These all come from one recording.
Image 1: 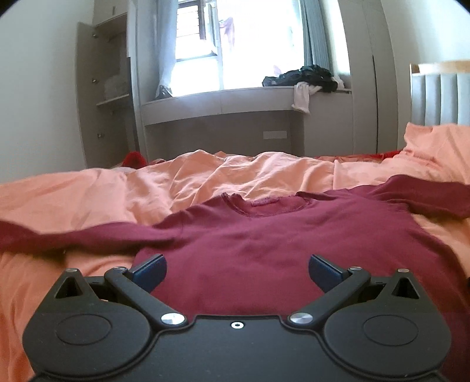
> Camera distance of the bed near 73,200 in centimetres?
51.9
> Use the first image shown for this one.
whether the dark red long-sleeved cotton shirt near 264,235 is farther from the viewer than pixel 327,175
No.
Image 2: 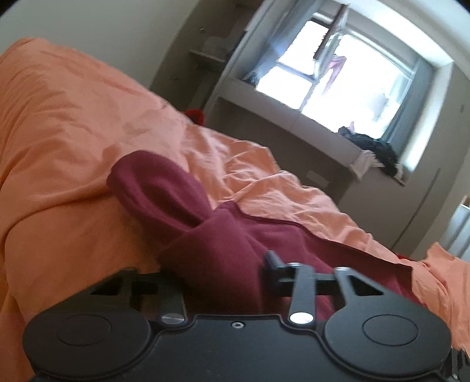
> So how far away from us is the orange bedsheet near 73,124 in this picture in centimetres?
19.3
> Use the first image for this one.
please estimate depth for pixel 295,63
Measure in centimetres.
218.2
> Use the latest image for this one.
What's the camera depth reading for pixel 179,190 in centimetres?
15.1
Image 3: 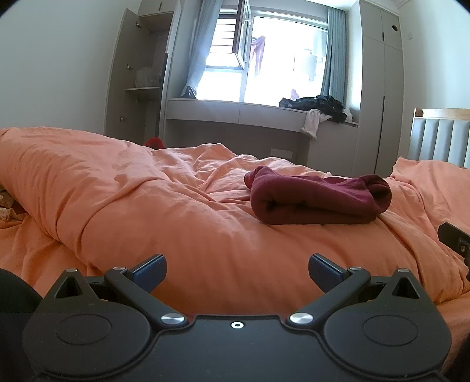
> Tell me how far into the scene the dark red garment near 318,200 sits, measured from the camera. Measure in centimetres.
29.7
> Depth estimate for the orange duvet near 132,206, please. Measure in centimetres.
28.2
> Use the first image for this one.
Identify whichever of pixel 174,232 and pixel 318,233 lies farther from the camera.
pixel 174,232
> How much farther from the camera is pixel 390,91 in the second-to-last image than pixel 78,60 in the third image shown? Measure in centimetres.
96.8
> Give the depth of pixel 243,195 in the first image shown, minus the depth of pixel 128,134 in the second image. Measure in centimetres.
15.9
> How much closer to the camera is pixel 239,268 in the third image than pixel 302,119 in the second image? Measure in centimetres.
141.5
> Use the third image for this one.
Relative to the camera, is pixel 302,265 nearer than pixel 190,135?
Yes.
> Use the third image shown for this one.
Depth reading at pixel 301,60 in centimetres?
239.5
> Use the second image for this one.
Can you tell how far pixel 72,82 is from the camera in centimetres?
27.0
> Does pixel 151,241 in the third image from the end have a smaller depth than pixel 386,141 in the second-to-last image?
Yes.
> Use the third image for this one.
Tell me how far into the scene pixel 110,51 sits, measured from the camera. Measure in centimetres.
138.5
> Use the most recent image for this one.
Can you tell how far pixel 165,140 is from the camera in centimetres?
194.2
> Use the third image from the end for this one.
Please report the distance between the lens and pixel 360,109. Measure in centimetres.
161.7
